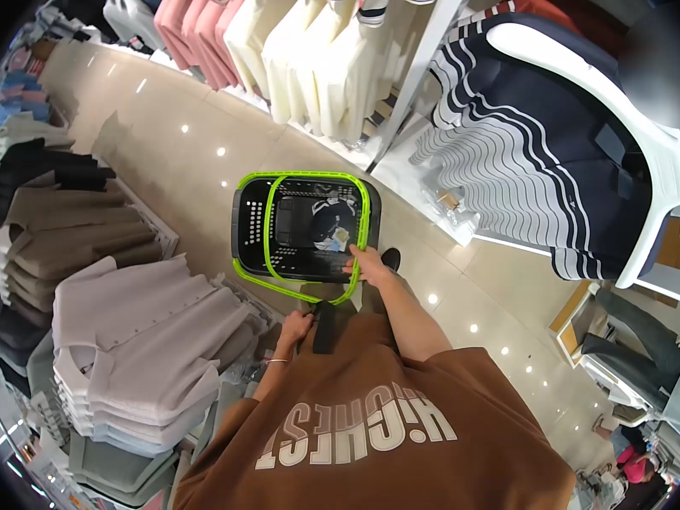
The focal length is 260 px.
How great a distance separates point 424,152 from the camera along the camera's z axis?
27.17 inches

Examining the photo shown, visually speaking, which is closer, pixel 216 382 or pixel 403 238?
pixel 216 382

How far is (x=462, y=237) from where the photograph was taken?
1.169m

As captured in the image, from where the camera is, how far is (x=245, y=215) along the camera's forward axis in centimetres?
94.4

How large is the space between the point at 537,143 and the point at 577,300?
1.742 m

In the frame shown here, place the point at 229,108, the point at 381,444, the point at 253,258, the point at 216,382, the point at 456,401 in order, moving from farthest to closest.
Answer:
the point at 229,108 > the point at 253,258 > the point at 216,382 > the point at 456,401 > the point at 381,444

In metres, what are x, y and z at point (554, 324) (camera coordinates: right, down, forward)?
(1.492, 0.475, 1.309)

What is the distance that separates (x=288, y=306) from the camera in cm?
146.7

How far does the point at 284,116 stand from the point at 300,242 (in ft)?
2.557

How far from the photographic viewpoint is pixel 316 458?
17.7 centimetres

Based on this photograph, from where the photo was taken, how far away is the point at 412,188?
45.86 inches

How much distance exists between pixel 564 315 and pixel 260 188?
6.794ft

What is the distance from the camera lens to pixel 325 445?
7.57 inches

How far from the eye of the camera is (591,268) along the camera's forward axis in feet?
1.127

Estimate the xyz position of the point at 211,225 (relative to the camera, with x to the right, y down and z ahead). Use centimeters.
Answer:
(-74.9, -17.4, 138.3)

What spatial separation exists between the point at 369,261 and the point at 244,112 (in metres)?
1.246

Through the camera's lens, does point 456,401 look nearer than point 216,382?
Yes

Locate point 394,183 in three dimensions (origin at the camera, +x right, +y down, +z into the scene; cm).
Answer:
(25.4, -33.9, 117.5)

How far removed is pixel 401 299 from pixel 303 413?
292 mm

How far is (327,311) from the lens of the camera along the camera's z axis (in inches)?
22.58

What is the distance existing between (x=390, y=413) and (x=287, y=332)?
1.287 feet

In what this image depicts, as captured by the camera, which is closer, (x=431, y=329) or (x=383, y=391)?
(x=383, y=391)

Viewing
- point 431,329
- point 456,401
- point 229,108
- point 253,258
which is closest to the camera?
point 456,401
